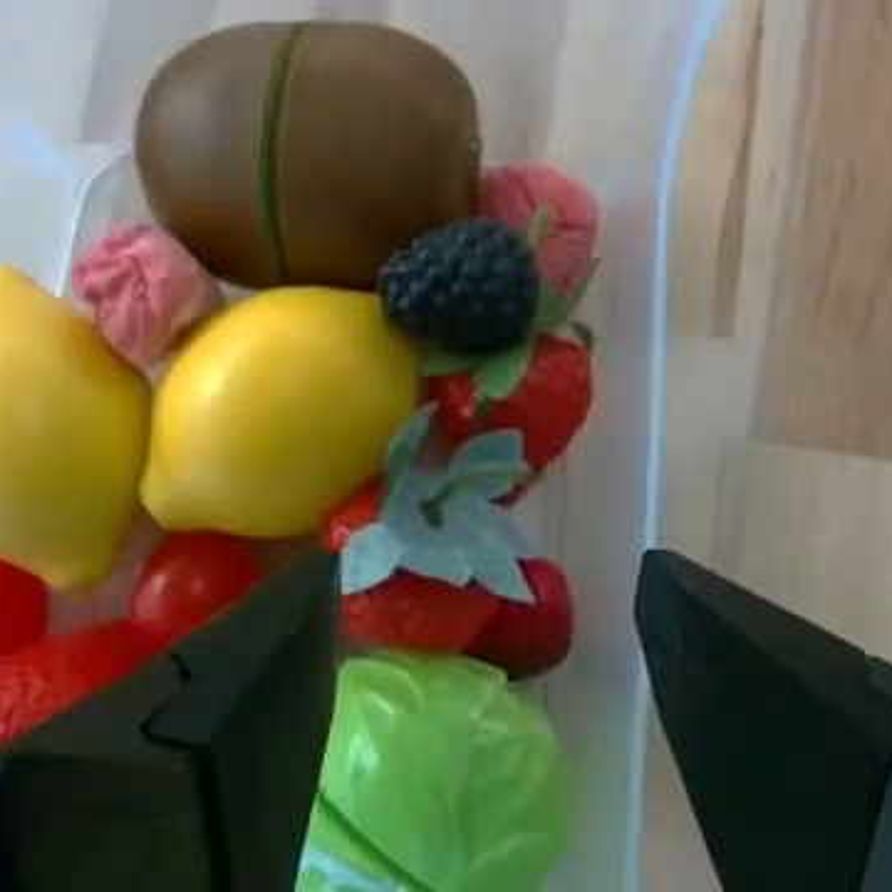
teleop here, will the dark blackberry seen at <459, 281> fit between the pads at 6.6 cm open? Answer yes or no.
Yes.
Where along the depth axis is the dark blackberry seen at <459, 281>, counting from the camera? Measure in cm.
Approx. 13.4 cm.
